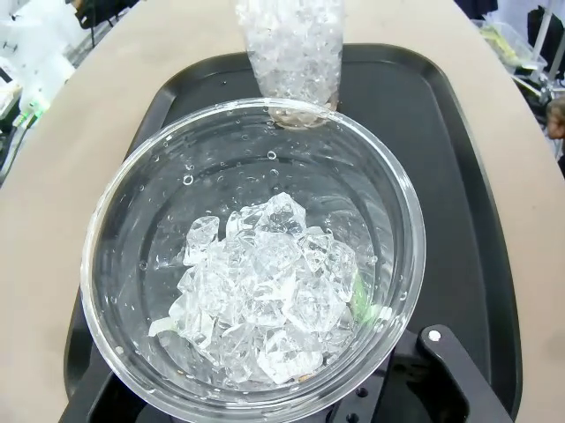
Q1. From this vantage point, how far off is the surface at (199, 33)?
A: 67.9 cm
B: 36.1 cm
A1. B

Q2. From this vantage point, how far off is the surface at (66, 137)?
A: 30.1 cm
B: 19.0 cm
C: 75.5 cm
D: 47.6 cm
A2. A

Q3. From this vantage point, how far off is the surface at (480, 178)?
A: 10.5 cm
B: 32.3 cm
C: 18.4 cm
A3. C

